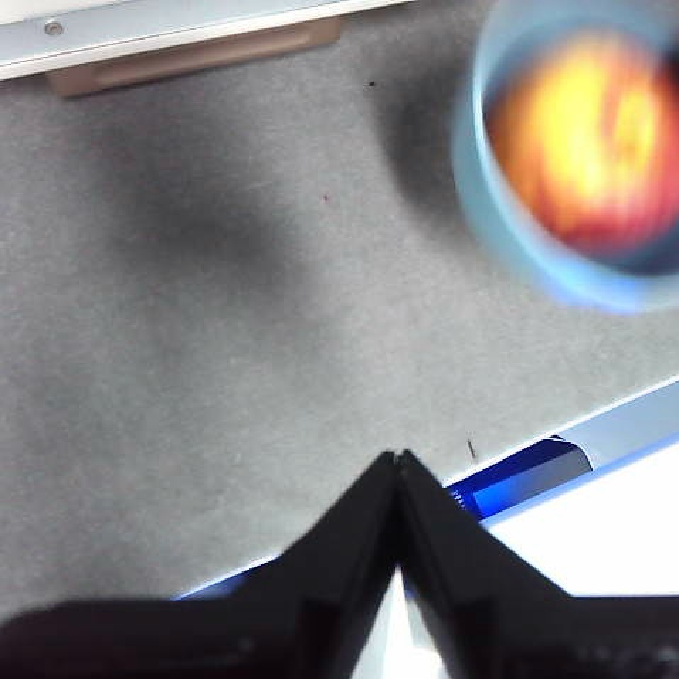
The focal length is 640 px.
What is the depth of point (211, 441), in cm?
27.9
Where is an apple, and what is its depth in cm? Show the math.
Position in the image: (591, 133)
Endpoints: (543, 55), (661, 233)
Span in the image = sqrt((661 - 543)**2 + (233 - 55)**2) = 214 px
Real span ~ 8.9 cm
Depth = focal length * real span / span in the image = 640 * 8.9 / 214 = 26.6 cm
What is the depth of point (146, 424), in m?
0.275
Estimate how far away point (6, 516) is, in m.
0.256
